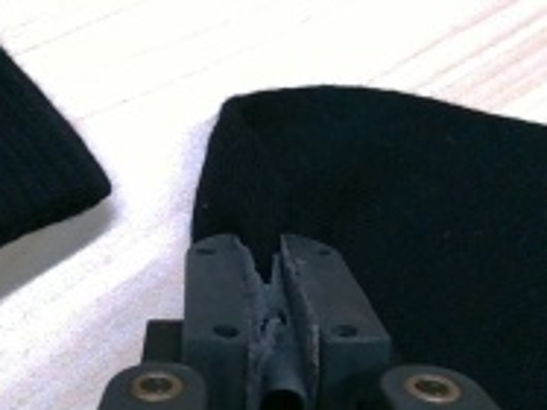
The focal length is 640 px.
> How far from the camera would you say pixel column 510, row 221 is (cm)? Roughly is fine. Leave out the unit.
12
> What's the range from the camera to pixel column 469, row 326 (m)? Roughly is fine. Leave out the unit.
0.10
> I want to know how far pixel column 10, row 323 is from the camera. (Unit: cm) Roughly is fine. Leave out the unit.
11
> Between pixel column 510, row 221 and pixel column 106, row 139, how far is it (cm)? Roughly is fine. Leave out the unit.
8
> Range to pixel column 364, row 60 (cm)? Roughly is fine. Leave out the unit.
14
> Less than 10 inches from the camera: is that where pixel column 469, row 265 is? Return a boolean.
true
